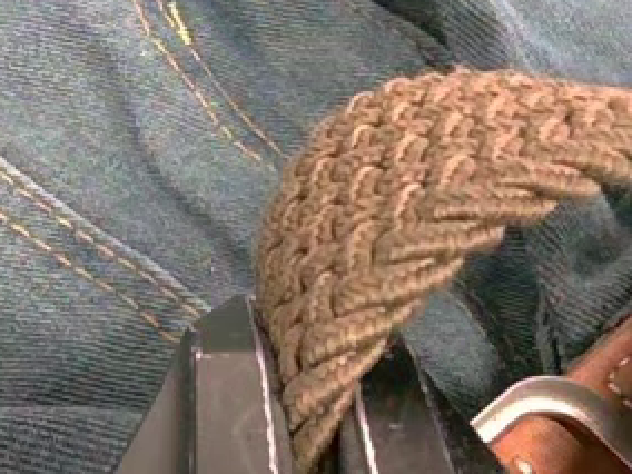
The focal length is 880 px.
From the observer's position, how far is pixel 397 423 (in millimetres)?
70

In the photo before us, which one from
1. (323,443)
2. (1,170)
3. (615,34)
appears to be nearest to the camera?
(323,443)

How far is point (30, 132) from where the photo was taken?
156 mm

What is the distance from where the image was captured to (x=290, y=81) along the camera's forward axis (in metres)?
0.180

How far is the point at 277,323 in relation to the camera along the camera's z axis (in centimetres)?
7.7

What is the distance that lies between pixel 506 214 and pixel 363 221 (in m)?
0.012

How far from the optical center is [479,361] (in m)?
0.157

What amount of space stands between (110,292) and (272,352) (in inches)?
3.00

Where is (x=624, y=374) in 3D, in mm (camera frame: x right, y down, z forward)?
(39, 18, 117)

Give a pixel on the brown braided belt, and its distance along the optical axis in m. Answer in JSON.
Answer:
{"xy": [504, 150], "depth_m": 0.074}

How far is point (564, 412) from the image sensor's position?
0.112 metres

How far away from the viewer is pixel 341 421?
0.234 feet

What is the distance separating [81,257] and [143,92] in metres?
0.038

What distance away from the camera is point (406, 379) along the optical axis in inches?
2.95

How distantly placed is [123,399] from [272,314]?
68 mm

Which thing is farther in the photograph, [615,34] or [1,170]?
[615,34]

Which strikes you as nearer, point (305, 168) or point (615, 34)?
point (305, 168)

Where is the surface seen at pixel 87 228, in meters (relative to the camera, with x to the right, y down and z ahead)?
(-0.040, -0.002, 0.151)
